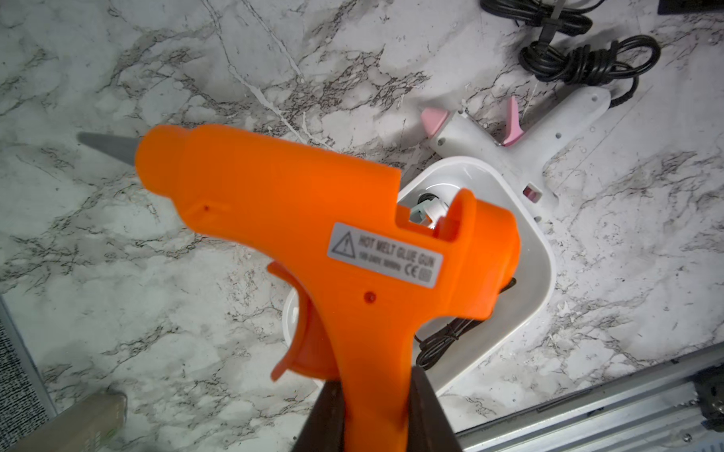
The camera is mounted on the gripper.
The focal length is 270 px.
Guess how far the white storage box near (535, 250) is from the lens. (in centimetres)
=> roughly 24.5cm
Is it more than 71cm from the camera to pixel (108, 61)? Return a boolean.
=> false
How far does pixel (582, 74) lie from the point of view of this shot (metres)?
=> roughly 0.254m
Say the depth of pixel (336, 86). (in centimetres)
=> roughly 28.5cm
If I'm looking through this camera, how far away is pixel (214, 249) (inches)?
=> roughly 12.1in
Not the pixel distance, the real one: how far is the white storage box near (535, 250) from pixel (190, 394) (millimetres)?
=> roughly 413mm
